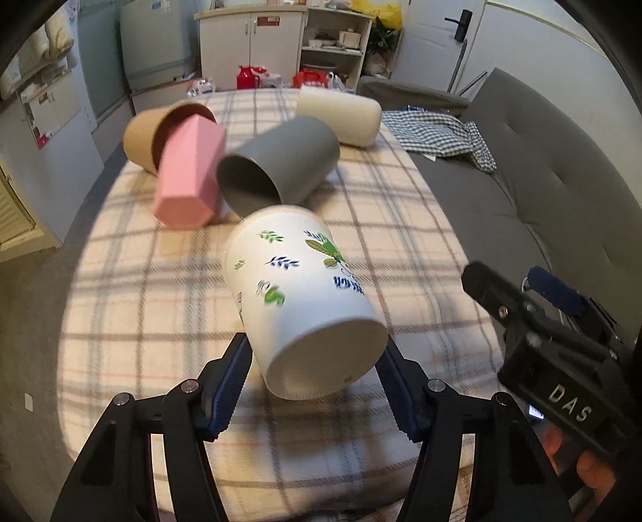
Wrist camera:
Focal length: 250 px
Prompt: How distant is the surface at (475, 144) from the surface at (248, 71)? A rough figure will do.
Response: It comes to 131 centimetres.

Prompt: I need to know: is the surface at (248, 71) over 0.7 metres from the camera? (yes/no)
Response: yes

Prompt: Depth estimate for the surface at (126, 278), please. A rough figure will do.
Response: Roughly 17 centimetres.

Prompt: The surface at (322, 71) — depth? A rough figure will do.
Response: 137 centimetres or so.

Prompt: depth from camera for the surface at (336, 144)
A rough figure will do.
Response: It's about 20 centimetres away.

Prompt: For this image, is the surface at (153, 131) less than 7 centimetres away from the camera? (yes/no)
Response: no

